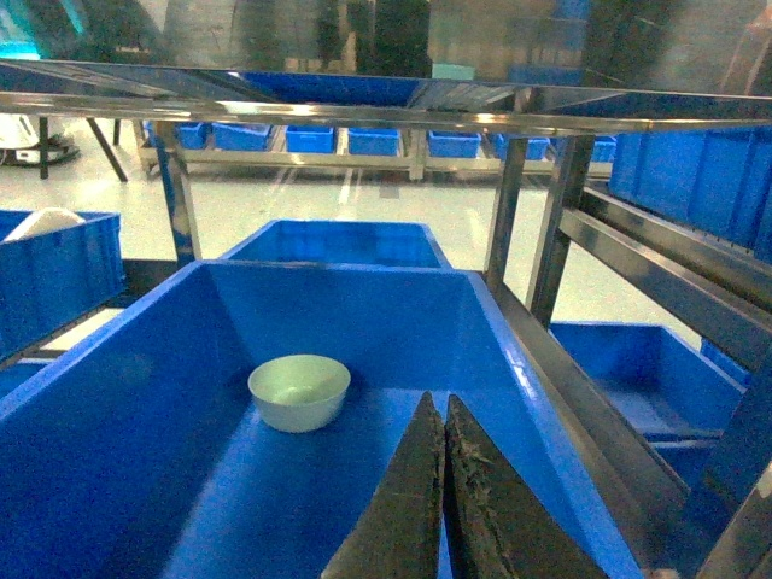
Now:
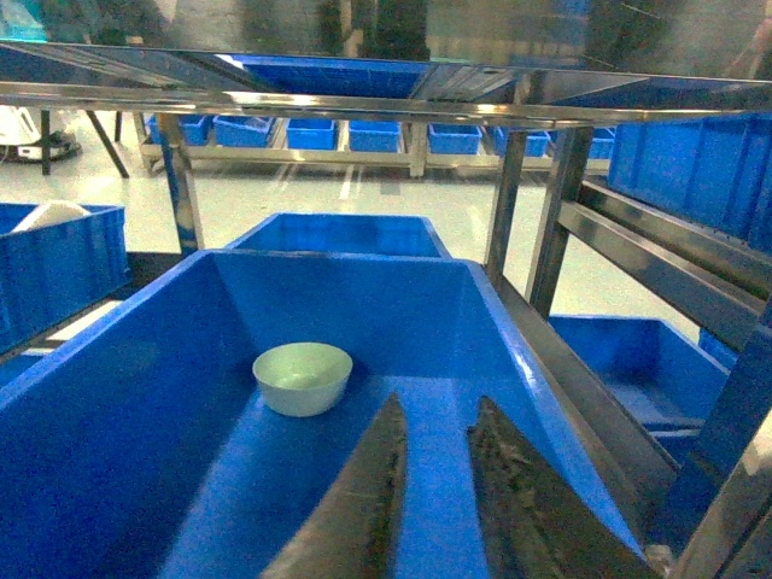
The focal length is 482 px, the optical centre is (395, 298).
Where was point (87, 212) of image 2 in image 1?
[81, 220]
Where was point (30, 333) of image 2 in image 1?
[23, 343]
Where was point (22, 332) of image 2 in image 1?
[14, 342]
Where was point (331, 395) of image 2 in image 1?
[328, 409]
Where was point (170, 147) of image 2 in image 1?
[166, 152]
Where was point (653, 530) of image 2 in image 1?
[661, 554]
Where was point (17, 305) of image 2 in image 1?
[9, 316]
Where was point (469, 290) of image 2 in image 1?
[469, 300]
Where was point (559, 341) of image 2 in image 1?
[560, 351]
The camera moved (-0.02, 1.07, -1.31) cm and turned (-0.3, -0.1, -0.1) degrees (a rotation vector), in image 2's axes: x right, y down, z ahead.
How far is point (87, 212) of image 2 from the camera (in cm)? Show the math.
Same point in image 1: (81, 220)
Lens distortion: small
With the camera's turn undone = (81, 220) rotated by (0.3, 0.1, 0.1) degrees = (82, 217)
Parallax in x = 82 − 87 = -5 px, too small to triangulate
Depth by eye ≈ 93.6 cm
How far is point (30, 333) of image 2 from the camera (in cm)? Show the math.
Same point in image 1: (23, 343)
Lens distortion: small
With the camera's turn undone = (23, 343) rotated by (0.3, 0.1, 0.1) degrees = (24, 340)
Parallax in y = 340 − 333 = 7 px, too small to triangulate
Depth by eye ≈ 75.9 cm
